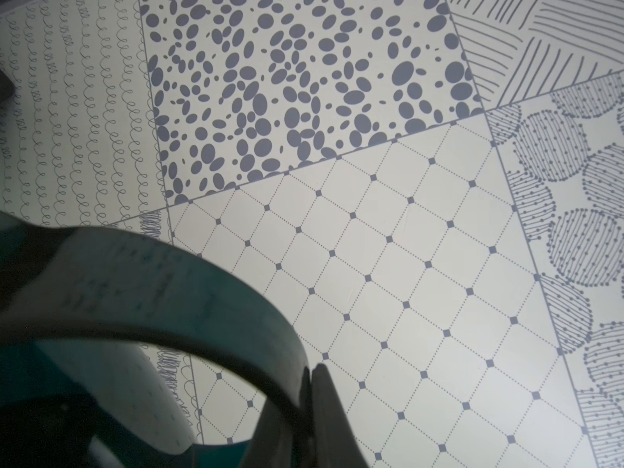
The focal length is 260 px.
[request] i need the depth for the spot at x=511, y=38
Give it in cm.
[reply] Somewhere near 26.1 centimeters.
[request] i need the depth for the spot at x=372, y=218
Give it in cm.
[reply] Somewhere near 26.2 centimeters.
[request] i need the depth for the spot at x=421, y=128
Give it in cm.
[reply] Somewhere near 26.3 centimeters.
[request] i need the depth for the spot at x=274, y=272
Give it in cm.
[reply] Somewhere near 27.0 centimeters.
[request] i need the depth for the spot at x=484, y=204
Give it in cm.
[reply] Somewhere near 25.0 centimeters.
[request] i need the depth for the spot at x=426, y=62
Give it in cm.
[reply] Somewhere near 26.8 centimeters.
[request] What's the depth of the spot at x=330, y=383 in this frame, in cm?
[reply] It's 8.4 centimeters away.
